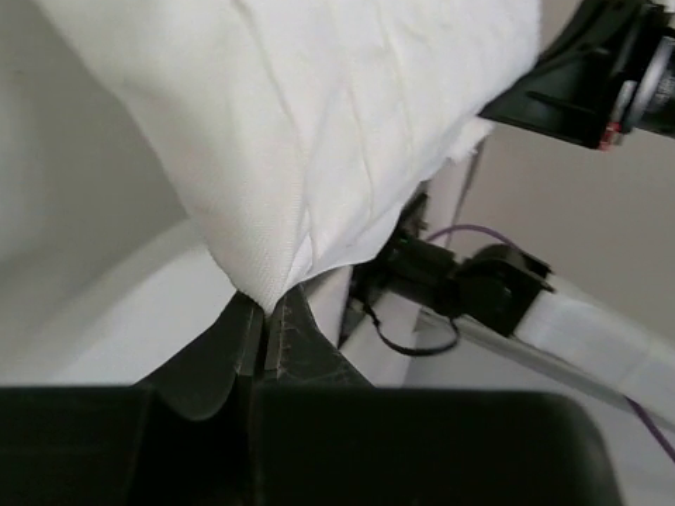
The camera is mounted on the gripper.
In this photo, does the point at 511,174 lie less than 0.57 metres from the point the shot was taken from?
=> No.
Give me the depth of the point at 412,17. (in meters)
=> 0.235
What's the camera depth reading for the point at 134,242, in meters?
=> 0.217
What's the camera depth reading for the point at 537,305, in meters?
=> 0.496
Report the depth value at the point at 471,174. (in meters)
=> 0.819
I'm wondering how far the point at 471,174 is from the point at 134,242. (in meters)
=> 0.672
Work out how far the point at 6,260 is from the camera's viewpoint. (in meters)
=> 0.164
